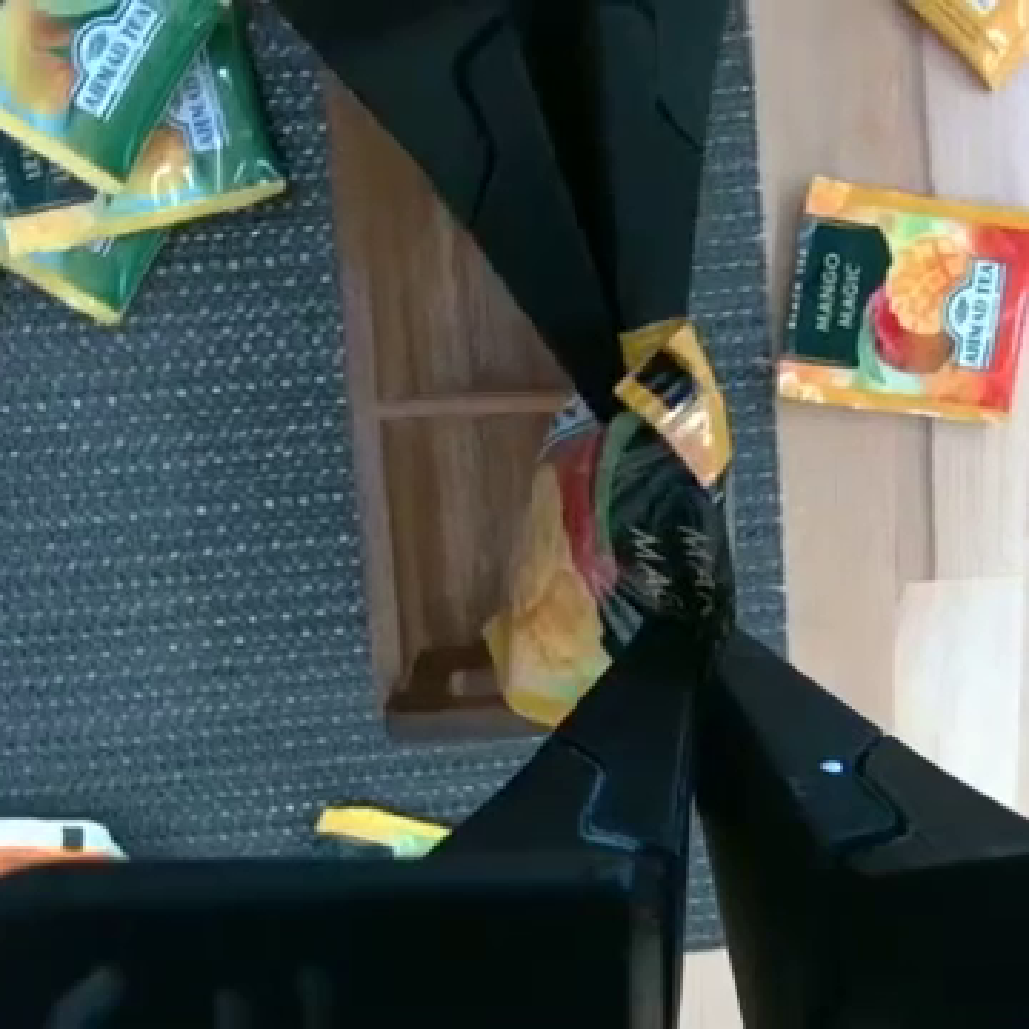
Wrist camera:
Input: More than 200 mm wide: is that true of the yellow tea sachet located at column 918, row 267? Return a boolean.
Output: false
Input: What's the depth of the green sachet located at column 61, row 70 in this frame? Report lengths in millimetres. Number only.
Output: 247
